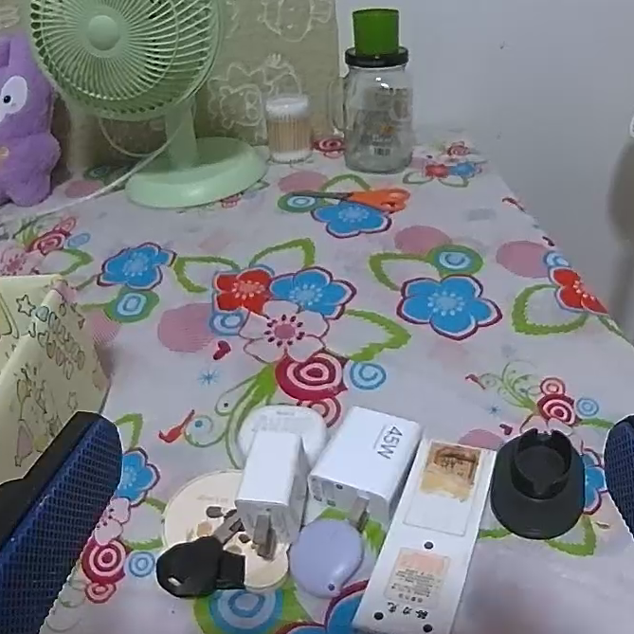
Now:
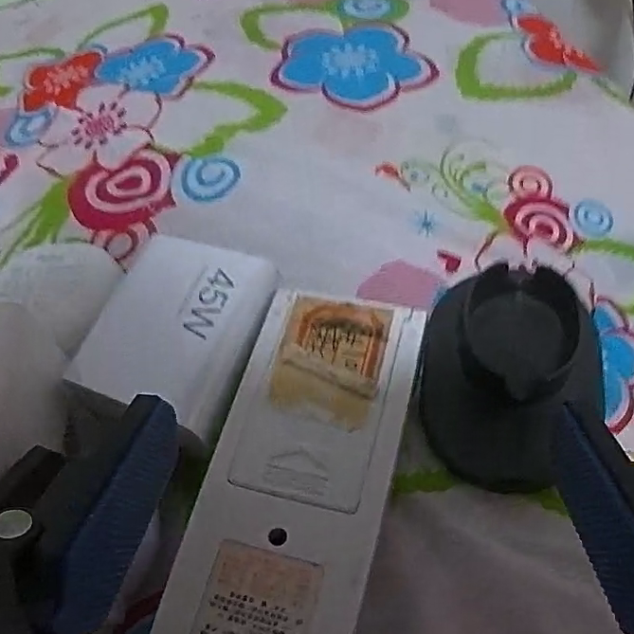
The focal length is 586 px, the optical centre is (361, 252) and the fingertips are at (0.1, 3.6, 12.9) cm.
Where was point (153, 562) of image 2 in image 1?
[354, 568]
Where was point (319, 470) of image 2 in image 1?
[446, 518]
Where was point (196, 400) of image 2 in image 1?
[387, 487]
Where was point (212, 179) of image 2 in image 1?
[369, 377]
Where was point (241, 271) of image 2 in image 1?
[405, 428]
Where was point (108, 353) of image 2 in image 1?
[338, 463]
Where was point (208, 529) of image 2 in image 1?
[393, 543]
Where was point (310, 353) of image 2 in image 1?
[440, 467]
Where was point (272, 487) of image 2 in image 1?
[425, 525]
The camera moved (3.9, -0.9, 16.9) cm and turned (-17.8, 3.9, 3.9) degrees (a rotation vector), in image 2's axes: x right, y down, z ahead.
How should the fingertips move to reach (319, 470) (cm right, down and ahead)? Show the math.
Match in image 1: (446, 518)
Lens distortion: too large to triangulate
Estimated depth ≈ 13.0 cm
Right of the camera ≈ -1.0 cm
Down from the camera ≈ 5.1 cm
From the fingertips = (right, down, depth) - fingertips = (-1.0, 5.1, 13.0) - (0.1, 3.6, 12.9) = (-1.1, 1.5, 0.1) cm
Between the fingers? maybe
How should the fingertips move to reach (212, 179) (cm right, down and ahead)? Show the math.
Match in image 1: (369, 377)
Lens distortion: small
With the camera's turn undone = (369, 377) rotated by (17.8, -3.9, -3.9) degrees = (331, 194)
Disparity in x = 331 - 212 = 119 px
Pixels from centre = 331 - 361 = -30 px
Depth = (focal length * move right - pixels from centre * move ahead) / disparity = (586 * 3.9 - (-30) * 16.9) / 119 = (2285.4 - (-507)) / 119 = 2792.4 / 119 = 23.5 cm
Right of the camera = (x - centre x) * depth / focal length = (212 - 361) * 23.5 / 586 = -6.0 cm
Down from the camera = (y - centre y) * depth / focal length = (179 - 252) * 23.5 / 586 = -2.9 cm
From the fingertips = (right, down, depth) - fingertips = (-6.0, -2.9, 23.5) - (0.1, 3.6, 12.9) = (-6.1, -6.5, 10.6) cm
Between the fingers? no
